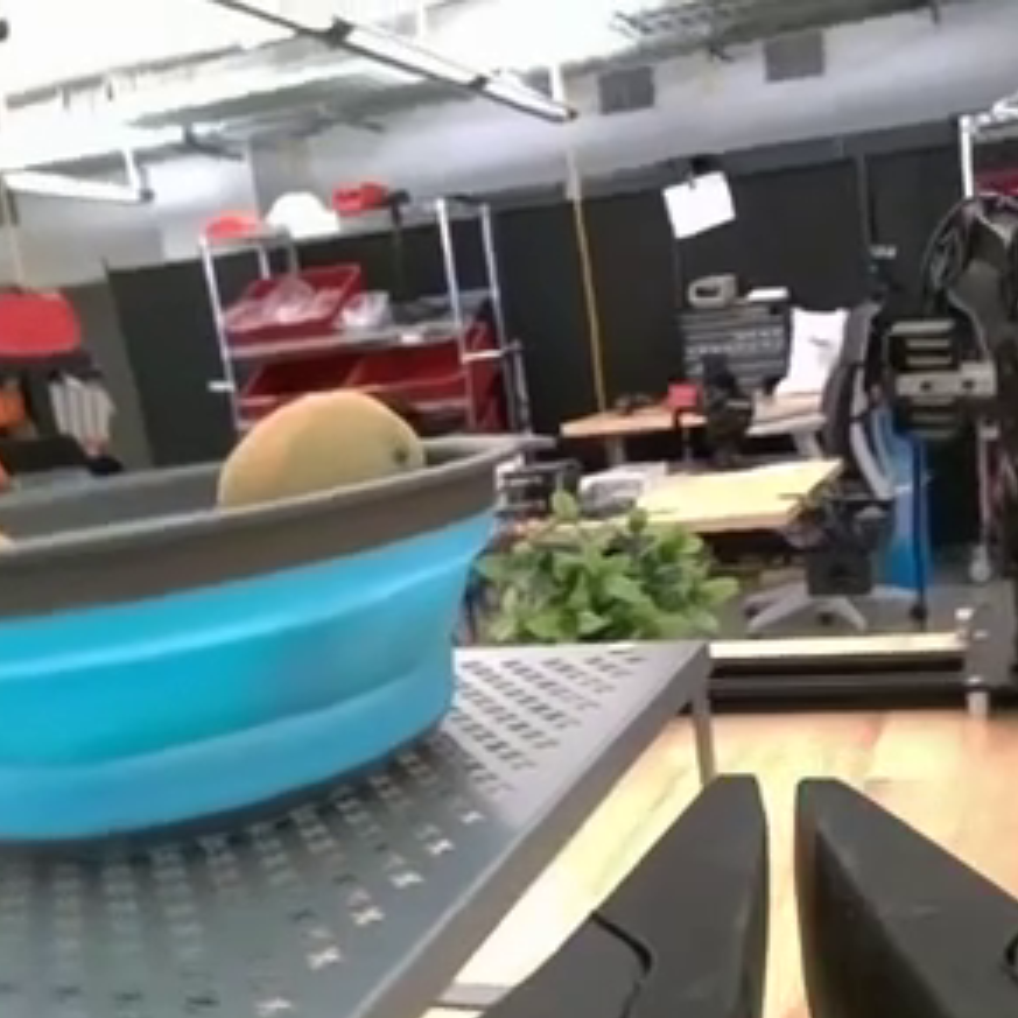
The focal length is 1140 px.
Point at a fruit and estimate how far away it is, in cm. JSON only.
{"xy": [330, 442], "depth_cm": 34.7}
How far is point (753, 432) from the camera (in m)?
3.558
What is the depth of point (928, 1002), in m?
0.068
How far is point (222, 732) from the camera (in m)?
0.257
